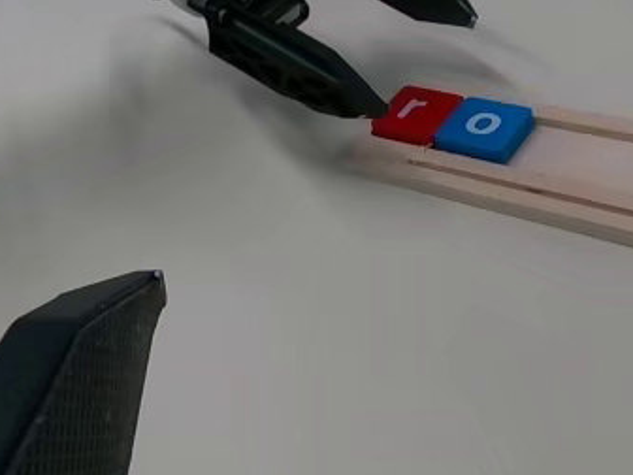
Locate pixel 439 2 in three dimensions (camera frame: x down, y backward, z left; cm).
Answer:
(-10.2, -32.0, -5.4)

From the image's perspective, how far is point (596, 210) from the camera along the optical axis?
0.24m

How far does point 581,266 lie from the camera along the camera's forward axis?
229 mm

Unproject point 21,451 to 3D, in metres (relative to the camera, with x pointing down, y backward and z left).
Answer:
(0.017, -0.062, 0.024)

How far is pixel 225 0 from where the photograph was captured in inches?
11.14

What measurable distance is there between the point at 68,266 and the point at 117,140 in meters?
0.08

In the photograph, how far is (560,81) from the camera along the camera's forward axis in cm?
30.3

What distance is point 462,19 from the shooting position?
0.32 m

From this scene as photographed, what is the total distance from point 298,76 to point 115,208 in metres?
0.10

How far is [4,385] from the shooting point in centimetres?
6.8

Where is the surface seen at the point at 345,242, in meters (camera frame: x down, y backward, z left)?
(0.002, -0.262, -0.011)

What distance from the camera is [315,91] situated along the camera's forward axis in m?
0.28

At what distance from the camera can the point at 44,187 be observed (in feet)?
1.11

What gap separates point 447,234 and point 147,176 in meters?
0.14

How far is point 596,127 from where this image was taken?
0.27 m

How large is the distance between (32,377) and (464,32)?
1.029ft

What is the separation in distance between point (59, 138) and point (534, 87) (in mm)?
227

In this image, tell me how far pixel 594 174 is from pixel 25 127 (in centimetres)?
28.2
